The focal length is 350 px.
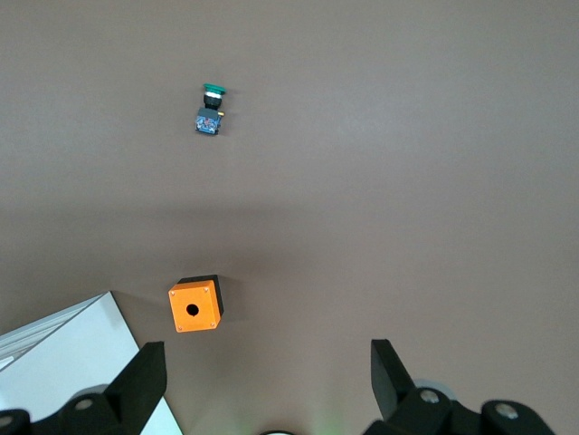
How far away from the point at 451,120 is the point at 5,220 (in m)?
0.828

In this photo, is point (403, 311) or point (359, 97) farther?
point (403, 311)

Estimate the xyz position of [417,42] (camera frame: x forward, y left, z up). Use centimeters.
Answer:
(57.4, -20.8, 29.2)

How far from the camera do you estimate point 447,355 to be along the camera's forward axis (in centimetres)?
67.3

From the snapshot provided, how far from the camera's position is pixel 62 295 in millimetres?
673

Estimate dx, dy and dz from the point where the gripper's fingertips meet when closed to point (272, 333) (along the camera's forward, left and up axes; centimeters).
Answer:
(51.2, 2.6, -16.1)

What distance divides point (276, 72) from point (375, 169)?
0.776 feet

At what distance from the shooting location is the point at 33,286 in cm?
67.1

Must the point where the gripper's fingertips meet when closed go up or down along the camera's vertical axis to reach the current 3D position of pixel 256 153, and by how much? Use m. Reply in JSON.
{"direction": "up", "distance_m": 0.174}

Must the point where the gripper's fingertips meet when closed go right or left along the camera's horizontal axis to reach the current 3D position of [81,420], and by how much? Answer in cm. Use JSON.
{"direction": "left", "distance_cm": 4.8}

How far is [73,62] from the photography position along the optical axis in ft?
1.956

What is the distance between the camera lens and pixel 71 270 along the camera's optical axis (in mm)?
664

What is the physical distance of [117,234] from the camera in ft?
2.127

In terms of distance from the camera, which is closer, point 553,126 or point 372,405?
point 553,126

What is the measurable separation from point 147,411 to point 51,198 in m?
0.651

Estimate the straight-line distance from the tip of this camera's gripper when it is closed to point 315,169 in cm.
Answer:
47.9

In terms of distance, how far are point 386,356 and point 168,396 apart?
2.348ft

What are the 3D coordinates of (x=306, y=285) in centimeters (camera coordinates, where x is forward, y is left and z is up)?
(65.6, -2.7, -12.4)

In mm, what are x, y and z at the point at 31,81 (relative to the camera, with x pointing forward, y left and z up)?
(602, 452, 239)

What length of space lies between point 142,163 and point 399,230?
47.7 centimetres

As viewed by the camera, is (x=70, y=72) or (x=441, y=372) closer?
(x=70, y=72)

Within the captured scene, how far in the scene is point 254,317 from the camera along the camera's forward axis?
67.1 centimetres

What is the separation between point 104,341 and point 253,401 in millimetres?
311

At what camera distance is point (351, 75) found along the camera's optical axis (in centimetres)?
58.7

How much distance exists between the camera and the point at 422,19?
22.33 inches
